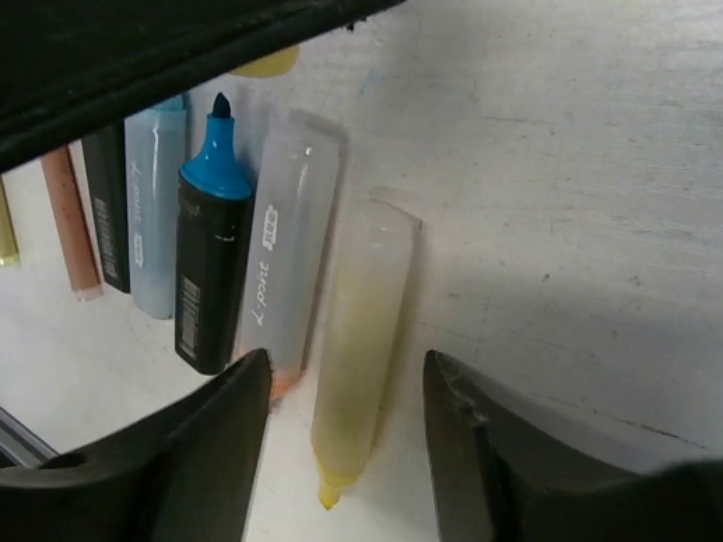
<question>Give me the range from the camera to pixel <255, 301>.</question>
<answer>roughly 16.8 cm</answer>
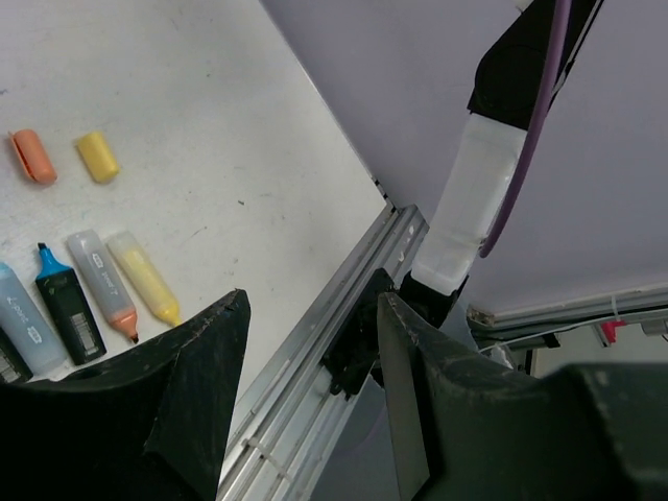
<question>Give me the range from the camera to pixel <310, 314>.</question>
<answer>roughly 51.3 cm</answer>
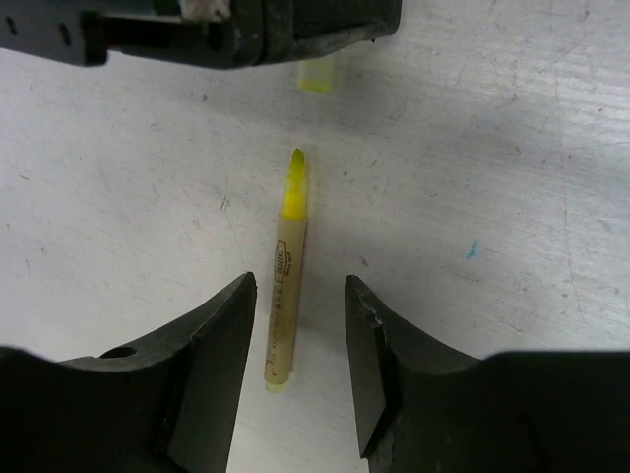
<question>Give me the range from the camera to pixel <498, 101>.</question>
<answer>roughly 11.8 cm</answer>
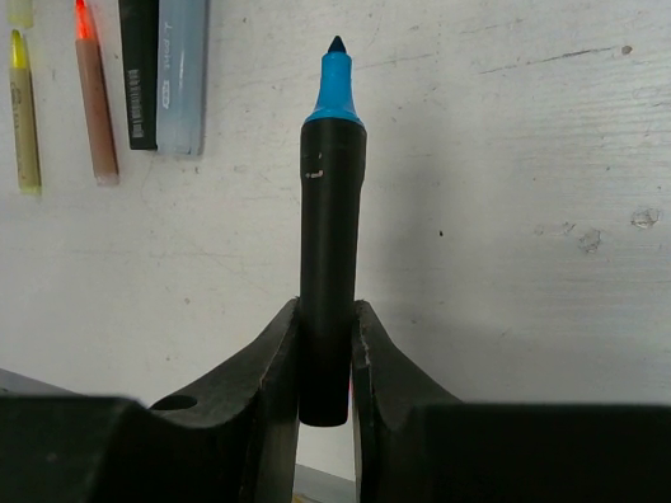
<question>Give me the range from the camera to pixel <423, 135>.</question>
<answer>roughly 17.5 cm</answer>
